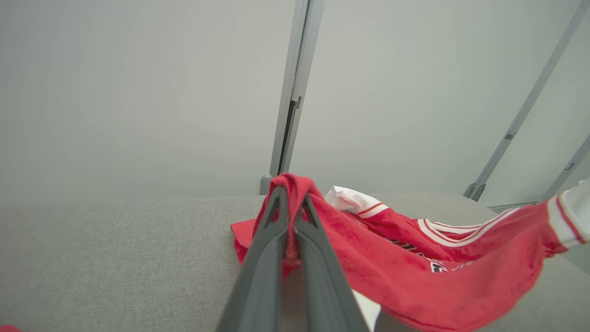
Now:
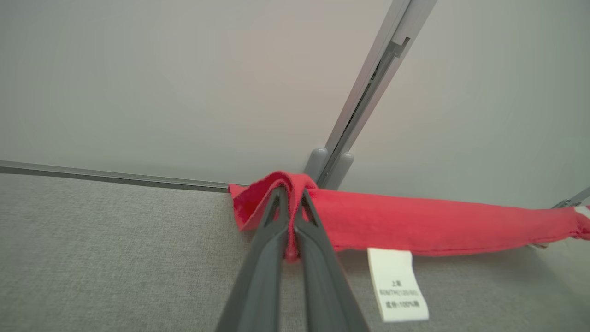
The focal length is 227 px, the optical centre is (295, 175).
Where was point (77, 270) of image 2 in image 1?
[147, 224]
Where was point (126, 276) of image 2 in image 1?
[170, 225]
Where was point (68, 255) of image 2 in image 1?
[141, 220]
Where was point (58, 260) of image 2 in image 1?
[137, 222]
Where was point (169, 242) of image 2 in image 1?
[187, 214]
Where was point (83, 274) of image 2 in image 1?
[150, 225]
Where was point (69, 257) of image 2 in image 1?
[142, 221]
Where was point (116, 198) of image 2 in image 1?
[157, 201]
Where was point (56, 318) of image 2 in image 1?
[141, 238]
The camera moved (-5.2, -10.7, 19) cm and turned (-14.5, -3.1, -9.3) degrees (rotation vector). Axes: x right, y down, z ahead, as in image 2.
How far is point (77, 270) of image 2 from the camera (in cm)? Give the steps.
Same point in image 1: (147, 224)
Lens distortion: too large to triangulate
Depth by eye ≈ 13.9 cm
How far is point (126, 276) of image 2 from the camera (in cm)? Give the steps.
Same point in image 1: (170, 225)
Lens distortion: small
With the camera's turn undone = (170, 225) rotated by (14.5, 3.1, 9.3) degrees = (185, 147)
Disparity in y = 147 - 276 = -129 px
Pixels from centre = 147 - 175 = -28 px
Depth = (focal length × move down - pixels from centre × move ahead) / disparity = (227 × (-10.7) - (-28) × 19) / (-129) = (-2428.9 - (-532)) / (-129) = -1896.9 / (-129) = 14.7 cm
